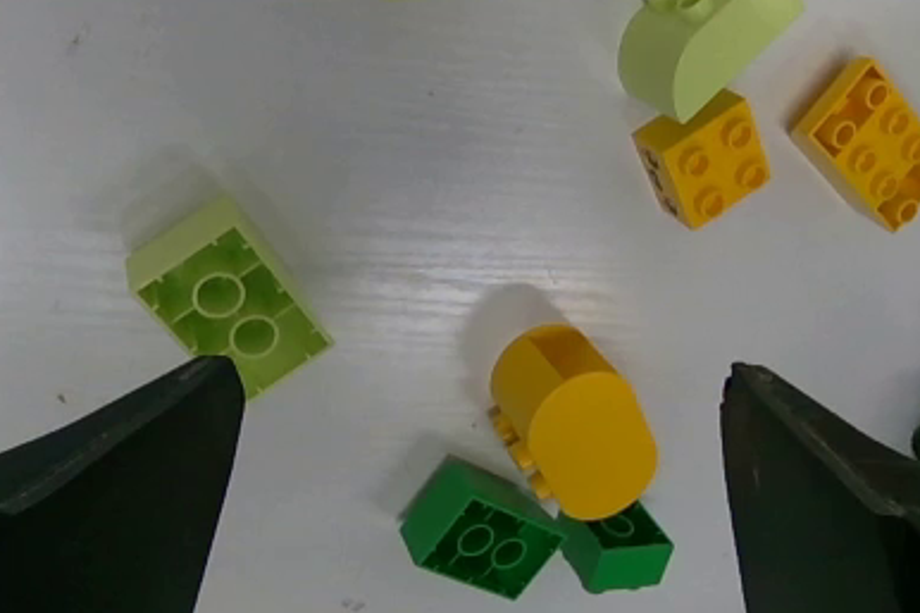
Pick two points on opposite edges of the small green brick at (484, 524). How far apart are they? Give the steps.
Actual span ≈ 3.8 cm
Edges: (446, 577), (513, 487)
Apparent span = √((513 - 446)² + (577 - 487)²) = 112 px
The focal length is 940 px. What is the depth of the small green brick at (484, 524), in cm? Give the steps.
Distance from the camera = focal length · actual span / apparent span = 940 · 3.8 / 112 = 31.9 cm
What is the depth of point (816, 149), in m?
0.305
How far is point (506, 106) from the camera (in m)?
0.271
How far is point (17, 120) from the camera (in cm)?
22.2
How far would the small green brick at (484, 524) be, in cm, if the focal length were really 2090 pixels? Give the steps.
Distance from the camera = focal length · actual span / apparent span = 2090 · 3.8 / 112 = 70.9 cm
